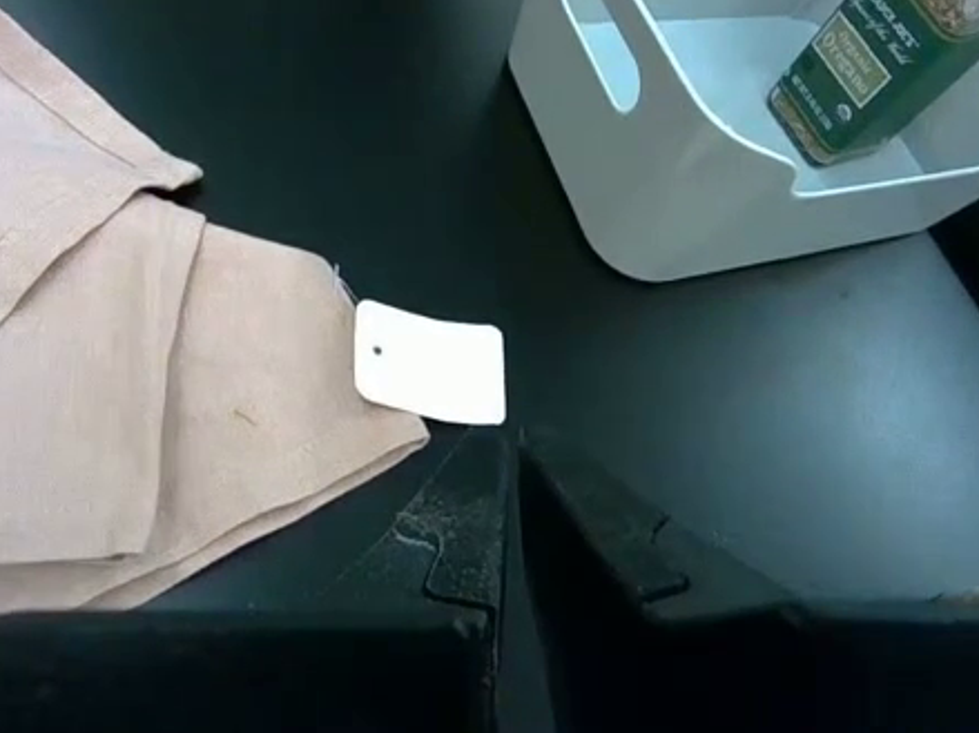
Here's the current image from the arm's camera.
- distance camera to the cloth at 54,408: 18.2 centimetres
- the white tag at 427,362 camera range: 22.3 centimetres
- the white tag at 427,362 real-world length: 4.7 centimetres
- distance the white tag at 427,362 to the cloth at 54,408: 10.2 centimetres
